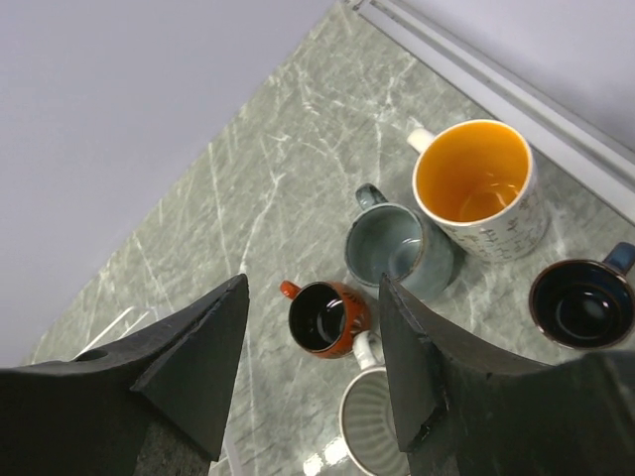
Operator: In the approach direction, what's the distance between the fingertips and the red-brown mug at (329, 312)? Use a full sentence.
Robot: Counting only the direction the gripper points, the red-brown mug at (329, 312) is ahead of the jaw tips by 13.7 cm.
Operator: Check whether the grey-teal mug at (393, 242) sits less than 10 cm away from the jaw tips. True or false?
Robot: False.
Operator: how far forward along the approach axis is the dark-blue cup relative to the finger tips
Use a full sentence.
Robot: The gripper's remaining advance to be level with the dark-blue cup is 8.2 cm.
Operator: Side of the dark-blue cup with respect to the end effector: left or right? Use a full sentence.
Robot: To bring the tool in line with the dark-blue cup, nudge it right.
